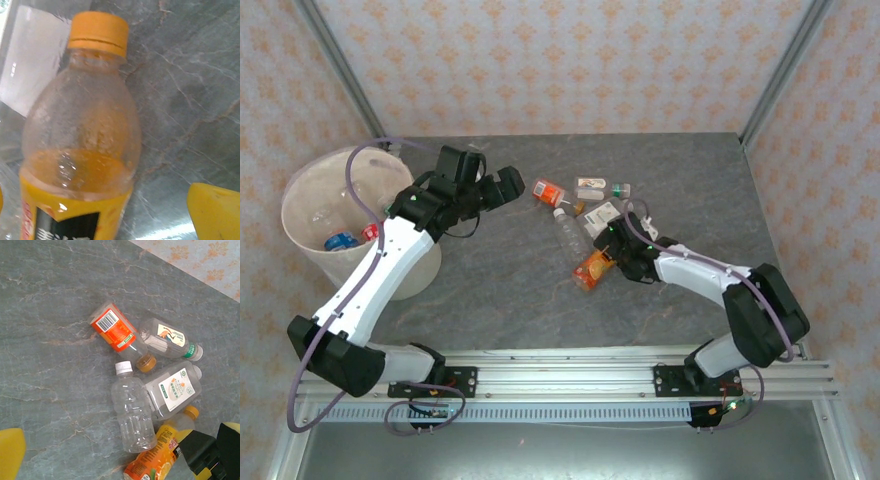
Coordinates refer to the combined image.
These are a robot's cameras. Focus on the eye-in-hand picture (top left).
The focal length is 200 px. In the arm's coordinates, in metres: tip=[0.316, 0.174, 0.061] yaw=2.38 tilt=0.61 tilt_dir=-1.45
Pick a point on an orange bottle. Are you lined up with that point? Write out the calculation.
Orange bottle: at (82, 150)
Where the gripper would land if lowered vertically: (94, 192)
Error right in the image: about -0.002 m
Error up in the image: about 0.021 m
Image right, in the arm's axes = (cos(yaw), sin(yaw)) = (cos(2.38), sin(2.38)) = (-0.724, 0.690)
Image up, in the arm's axes = (-sin(yaw), cos(yaw)) = (-0.690, -0.724)
Move = error right * image right + error up * image up = -0.002 * (-0.724, 0.690) + 0.021 * (-0.690, -0.724) = (-0.013, -0.017) m
New position = tip + move = (0.316, 0.174) + (-0.013, -0.017) = (0.303, 0.157) m
Distance to move = sqrt((-0.013)^2 + (-0.017)^2) = 0.021 m
Lined up (within 0.02 m)? 0.021 >= 0.02, so no
